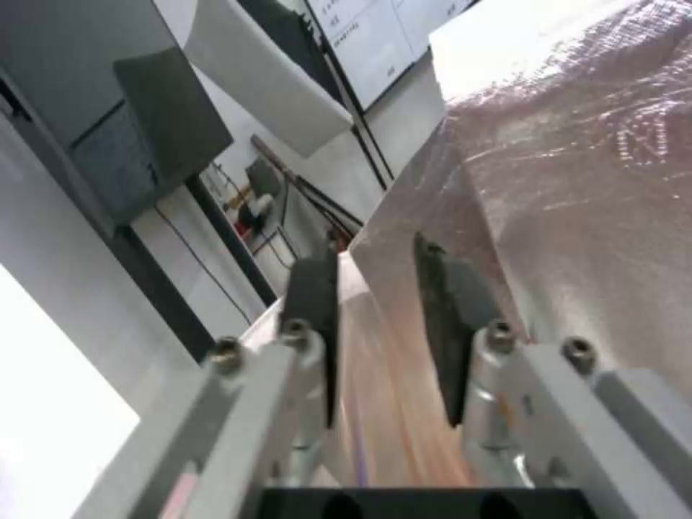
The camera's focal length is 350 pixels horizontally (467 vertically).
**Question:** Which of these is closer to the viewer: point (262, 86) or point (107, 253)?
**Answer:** Looks like point (107, 253).

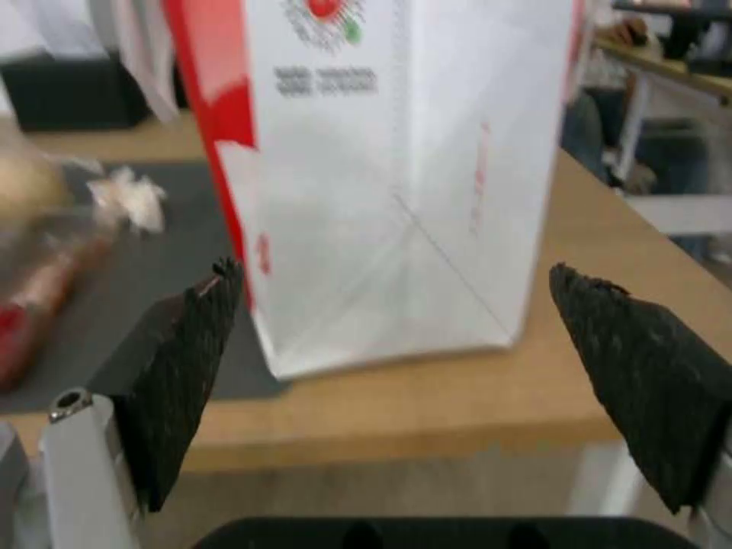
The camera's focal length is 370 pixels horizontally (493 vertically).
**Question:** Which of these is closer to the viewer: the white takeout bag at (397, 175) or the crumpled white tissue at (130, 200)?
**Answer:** Looks like the white takeout bag.

